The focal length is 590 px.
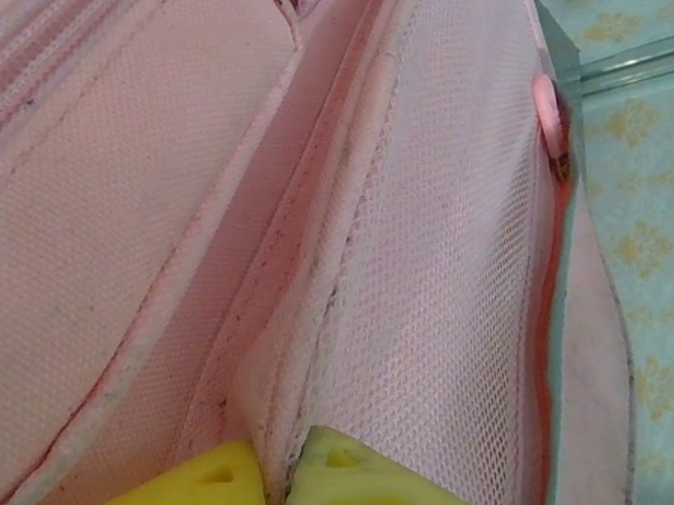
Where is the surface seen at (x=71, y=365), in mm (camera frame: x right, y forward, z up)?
(-40, 86, -17)

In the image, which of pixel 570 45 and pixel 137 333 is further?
pixel 570 45

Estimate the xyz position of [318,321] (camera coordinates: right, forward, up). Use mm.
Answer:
(-3, 93, -11)

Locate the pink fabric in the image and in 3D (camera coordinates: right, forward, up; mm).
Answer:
[29,187], at (-45, 83, 10)

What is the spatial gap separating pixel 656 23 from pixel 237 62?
25.44 inches

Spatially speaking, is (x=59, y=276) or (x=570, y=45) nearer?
(x=59, y=276)

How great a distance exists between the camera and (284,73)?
0.423ft

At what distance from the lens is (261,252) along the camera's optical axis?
0.123 metres

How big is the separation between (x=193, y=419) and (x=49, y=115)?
58mm

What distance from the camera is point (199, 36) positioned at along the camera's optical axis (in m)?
0.111

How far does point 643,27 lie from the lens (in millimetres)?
640

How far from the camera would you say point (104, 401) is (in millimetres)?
89

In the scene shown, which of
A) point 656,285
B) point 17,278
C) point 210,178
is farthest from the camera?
point 656,285

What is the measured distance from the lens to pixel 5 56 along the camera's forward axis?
3.27 inches

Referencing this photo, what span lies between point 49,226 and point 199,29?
0.050m

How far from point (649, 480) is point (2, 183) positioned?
2.193 feet

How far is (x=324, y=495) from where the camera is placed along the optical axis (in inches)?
2.82

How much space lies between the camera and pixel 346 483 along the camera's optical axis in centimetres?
7.4
